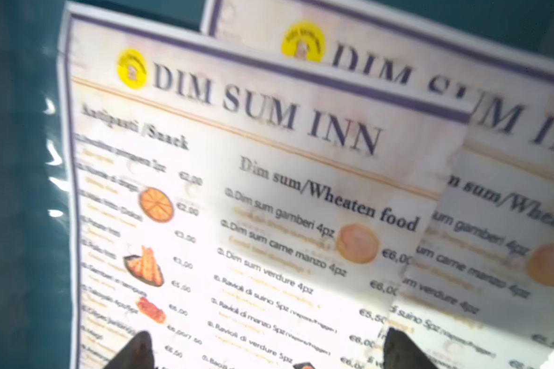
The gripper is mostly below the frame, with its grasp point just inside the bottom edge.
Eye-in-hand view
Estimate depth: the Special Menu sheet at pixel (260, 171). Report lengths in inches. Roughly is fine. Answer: approx. 4 inches
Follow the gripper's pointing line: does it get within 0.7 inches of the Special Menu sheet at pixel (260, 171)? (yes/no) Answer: no
